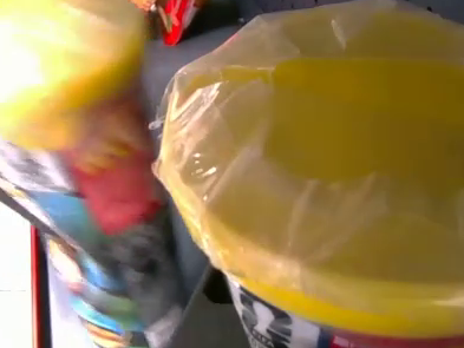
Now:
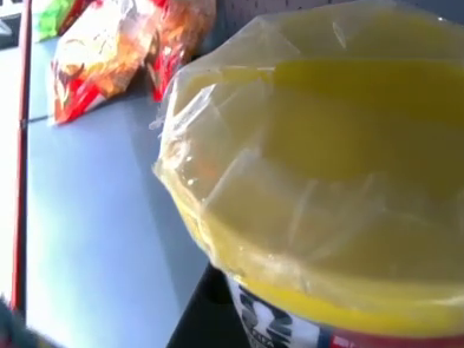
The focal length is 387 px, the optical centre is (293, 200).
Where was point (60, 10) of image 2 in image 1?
out of view
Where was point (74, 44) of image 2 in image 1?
out of view
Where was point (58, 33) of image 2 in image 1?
out of view
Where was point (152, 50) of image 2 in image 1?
out of view
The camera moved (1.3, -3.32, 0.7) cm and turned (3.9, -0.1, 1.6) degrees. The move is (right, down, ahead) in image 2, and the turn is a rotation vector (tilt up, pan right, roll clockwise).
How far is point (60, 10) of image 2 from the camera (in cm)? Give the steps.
In image 1: out of view, so can't triangulate
Estimated depth ≈ 64.1 cm
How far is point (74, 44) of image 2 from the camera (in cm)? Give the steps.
In image 1: out of view, so can't triangulate
Estimated depth ≈ 50.5 cm
